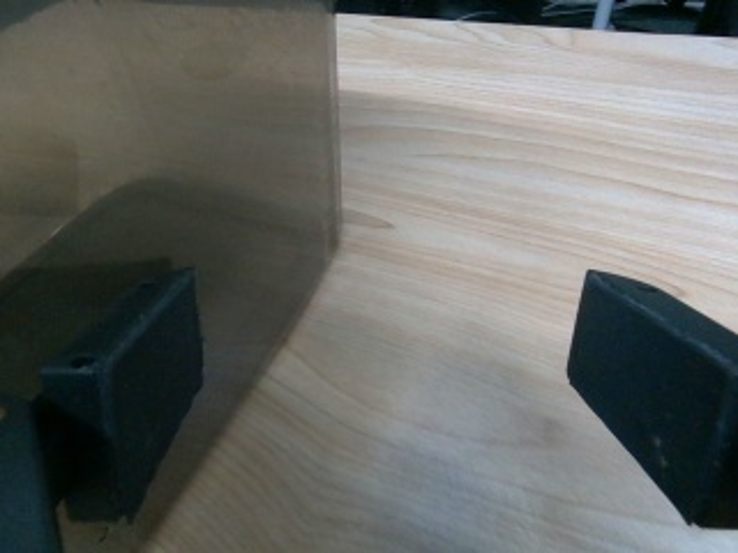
Prompt: How far away does the surface at (x=453, y=312) sit from the point where this was shot (millimeters)? Digits only.
Response: 165

Prompt: If I'm looking through this camera, how far away is the surface at (x=171, y=335) (millimeters)? Digits only.
Response: 81

Prompt: Tell me the distance from the camera to the surface at (x=222, y=72). I need it in millimeters. Digits only.
Response: 94

Prompt: How far does the surface at (x=118, y=501) lie from the point of view of this shot (millimeters)? Digits only.
Response: 65

Prompt: Where along the depth axis is the surface at (x=621, y=349), counting from the camera (millimeters)? Digits only.
Response: 88

Prompt: Less than 300 mm from the camera: is that where the surface at (x=591, y=254) is?
Response: yes

